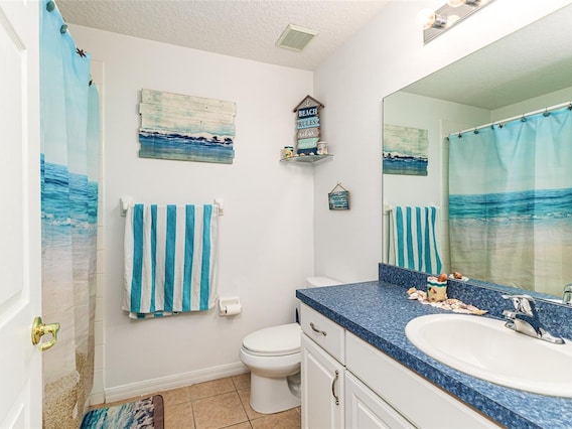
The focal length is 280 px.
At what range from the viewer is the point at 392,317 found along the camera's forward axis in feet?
3.58

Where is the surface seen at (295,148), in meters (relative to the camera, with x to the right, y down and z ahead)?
(0.07, -0.55, 2.36)

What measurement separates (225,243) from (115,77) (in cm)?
134

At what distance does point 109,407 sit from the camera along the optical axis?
1718mm

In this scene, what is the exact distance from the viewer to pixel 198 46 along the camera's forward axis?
6.53 feet

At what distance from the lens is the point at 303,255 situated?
240cm

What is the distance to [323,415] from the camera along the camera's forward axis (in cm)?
123

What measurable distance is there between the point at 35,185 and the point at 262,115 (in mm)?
1753

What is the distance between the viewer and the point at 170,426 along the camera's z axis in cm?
162

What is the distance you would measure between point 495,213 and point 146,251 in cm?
191

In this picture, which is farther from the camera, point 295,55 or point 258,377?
point 295,55

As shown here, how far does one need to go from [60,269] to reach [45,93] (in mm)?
676

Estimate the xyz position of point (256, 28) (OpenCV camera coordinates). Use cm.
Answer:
(-19, -119, 181)

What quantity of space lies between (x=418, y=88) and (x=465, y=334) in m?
1.17

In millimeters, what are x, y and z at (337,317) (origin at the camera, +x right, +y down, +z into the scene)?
(202, 407, 1130)

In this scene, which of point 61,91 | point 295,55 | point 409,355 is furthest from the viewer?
point 295,55

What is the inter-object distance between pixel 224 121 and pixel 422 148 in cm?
135

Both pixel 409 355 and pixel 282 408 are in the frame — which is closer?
pixel 409 355

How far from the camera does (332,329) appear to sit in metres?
1.18

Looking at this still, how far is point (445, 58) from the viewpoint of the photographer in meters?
1.37

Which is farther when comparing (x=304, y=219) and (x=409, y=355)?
(x=304, y=219)

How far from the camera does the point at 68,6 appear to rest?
156 cm

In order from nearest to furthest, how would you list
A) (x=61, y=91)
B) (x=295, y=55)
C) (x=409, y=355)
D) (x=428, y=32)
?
(x=409, y=355) → (x=61, y=91) → (x=428, y=32) → (x=295, y=55)
